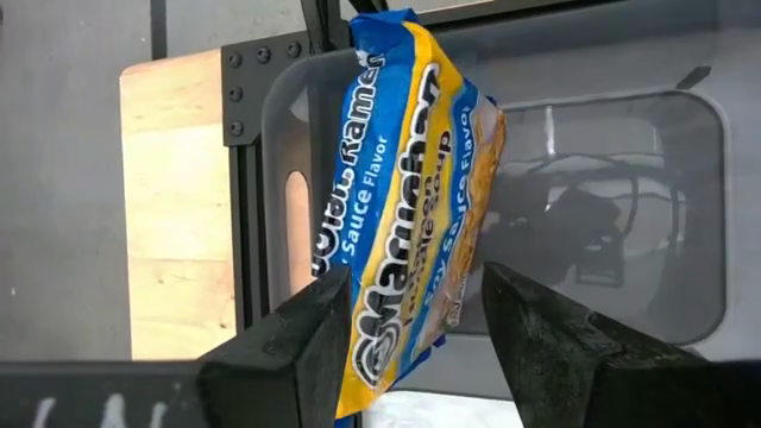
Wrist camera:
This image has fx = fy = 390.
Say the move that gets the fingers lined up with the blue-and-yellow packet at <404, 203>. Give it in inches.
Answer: Aiming the tool tip at the blue-and-yellow packet at <404, 203> without moving forward requires 0.1 inches left and 0.8 inches up.
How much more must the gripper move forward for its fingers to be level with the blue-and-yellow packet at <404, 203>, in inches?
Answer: Ignoring sideways offset, the blue-and-yellow packet at <404, 203> is ahead of the fingertips along the gripper's axis by 0.6 inches.
